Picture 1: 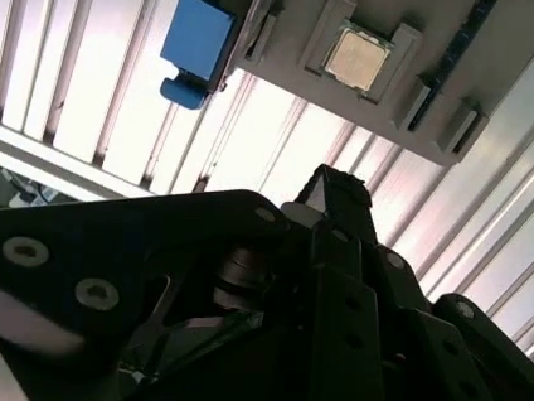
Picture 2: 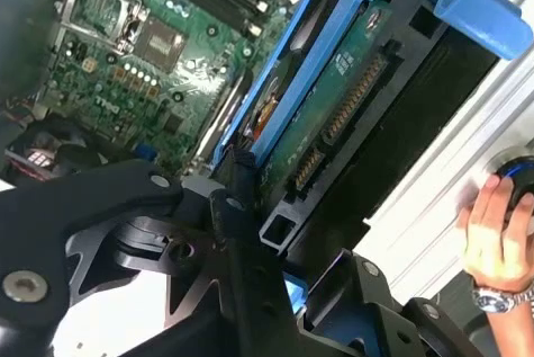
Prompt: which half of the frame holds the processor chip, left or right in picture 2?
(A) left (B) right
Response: (A) left

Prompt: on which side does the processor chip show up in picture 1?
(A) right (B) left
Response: (A) right

